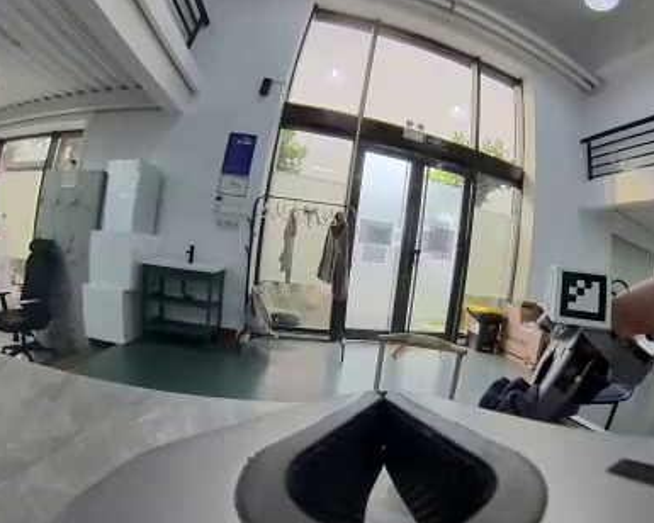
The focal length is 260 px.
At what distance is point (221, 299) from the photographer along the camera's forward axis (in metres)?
2.510

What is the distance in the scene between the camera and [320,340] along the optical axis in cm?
286.0

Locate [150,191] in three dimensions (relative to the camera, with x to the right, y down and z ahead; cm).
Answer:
(-173.0, -67.6, 231.2)

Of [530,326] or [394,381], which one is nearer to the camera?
[394,381]

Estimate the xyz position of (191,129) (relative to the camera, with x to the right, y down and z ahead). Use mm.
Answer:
(-1466, -1365, 2490)

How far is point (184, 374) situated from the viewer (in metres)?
1.787

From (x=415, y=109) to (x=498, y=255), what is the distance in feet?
7.372

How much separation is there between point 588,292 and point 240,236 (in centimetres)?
263.8

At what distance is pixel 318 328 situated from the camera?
2.897 metres

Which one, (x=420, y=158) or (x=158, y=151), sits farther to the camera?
(x=420, y=158)

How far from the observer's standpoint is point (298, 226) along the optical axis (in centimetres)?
273.2

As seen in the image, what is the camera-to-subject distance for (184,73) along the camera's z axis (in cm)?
213.5

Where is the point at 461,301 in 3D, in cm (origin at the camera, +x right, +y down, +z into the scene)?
(170.0, 51.7, 296.2)

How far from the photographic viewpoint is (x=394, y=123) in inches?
111.57

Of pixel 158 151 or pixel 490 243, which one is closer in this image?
pixel 158 151

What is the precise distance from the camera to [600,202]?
7.905 ft

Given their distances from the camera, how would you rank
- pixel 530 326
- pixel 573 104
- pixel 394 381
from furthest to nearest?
pixel 573 104 > pixel 530 326 > pixel 394 381

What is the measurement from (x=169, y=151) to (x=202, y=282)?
1.419 meters

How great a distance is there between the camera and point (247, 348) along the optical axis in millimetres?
2429

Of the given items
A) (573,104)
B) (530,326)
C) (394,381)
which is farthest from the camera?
(573,104)

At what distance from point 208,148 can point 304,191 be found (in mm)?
1110

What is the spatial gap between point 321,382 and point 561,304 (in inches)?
76.97

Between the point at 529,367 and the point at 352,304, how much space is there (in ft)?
7.148
